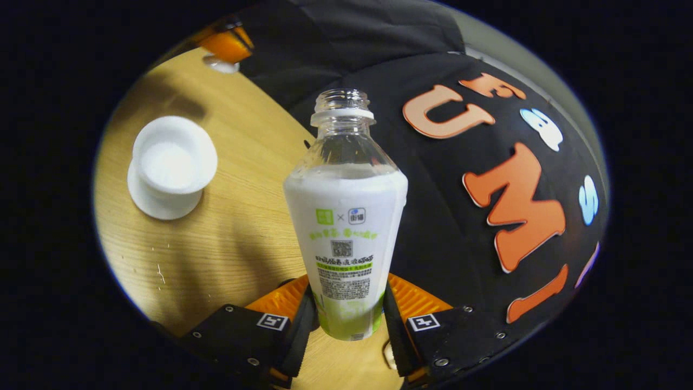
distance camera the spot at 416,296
94 millimeters.

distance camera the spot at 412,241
407 millimeters.

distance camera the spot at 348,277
80 millimeters.

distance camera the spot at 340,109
75 millimeters.

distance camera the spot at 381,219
74 millimeters.

